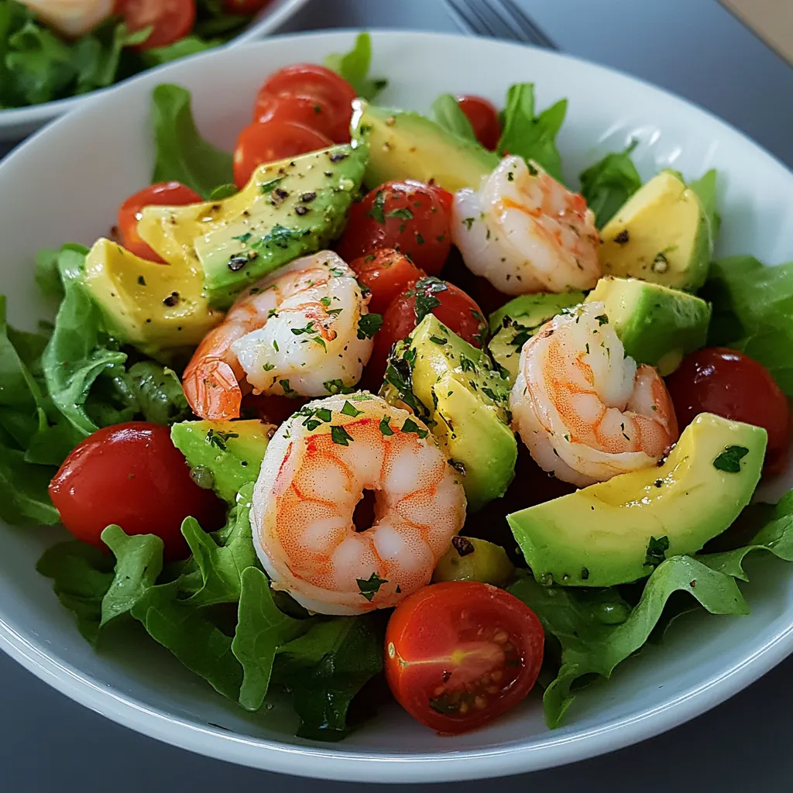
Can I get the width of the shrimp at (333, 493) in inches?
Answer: about 1.7 in
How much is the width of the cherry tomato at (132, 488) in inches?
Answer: about 1.1 in
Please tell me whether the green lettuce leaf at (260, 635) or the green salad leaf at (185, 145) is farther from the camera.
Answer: the green salad leaf
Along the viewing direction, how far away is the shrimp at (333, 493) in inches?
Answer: about 10.3 in
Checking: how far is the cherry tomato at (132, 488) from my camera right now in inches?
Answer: about 11.5 in
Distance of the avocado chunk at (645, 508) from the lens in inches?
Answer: about 10.9 in
